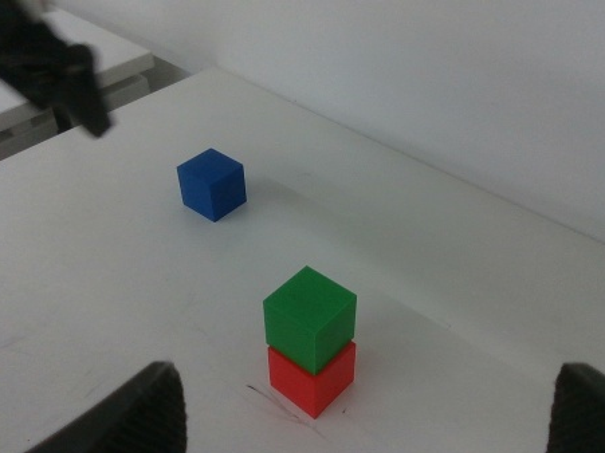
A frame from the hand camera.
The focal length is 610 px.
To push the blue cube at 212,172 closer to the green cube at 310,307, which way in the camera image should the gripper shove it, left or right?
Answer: right
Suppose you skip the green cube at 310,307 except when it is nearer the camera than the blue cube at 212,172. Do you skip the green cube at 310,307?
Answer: no
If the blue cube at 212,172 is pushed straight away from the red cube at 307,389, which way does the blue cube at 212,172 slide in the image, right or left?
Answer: left
